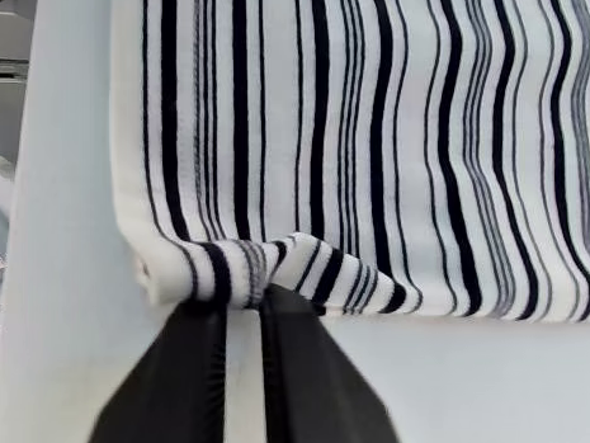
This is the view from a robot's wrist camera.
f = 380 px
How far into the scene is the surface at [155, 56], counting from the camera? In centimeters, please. Approx. 11.8 cm.
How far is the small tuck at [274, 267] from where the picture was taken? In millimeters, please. Approx. 99 mm.
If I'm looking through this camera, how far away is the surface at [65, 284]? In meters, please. Approx. 0.109 m.
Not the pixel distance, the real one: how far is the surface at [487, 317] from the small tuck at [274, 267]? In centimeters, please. Approx. 7.8 cm.
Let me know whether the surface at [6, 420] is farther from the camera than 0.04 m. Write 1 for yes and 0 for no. 1
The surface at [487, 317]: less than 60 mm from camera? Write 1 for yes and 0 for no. 0
